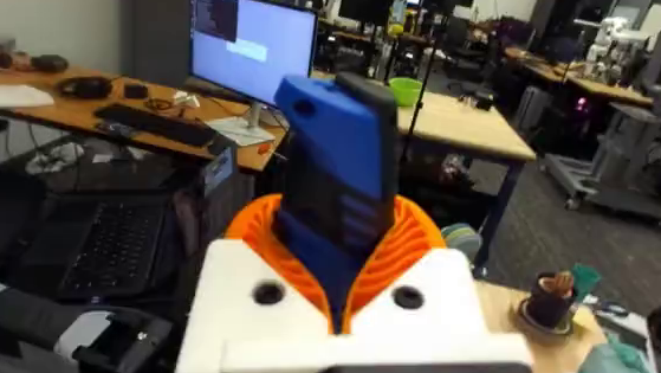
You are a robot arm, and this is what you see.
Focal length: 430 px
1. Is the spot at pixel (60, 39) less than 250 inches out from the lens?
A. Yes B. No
A. Yes
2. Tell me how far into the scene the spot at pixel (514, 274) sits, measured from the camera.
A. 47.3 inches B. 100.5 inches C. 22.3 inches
B. 100.5 inches
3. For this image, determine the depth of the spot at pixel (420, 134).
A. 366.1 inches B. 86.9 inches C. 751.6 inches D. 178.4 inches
B. 86.9 inches
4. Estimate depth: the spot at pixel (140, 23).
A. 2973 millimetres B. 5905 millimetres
A. 2973 millimetres
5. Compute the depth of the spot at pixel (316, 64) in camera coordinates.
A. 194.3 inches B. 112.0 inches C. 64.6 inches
B. 112.0 inches
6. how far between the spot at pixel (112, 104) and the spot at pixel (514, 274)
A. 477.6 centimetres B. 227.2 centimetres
B. 227.2 centimetres
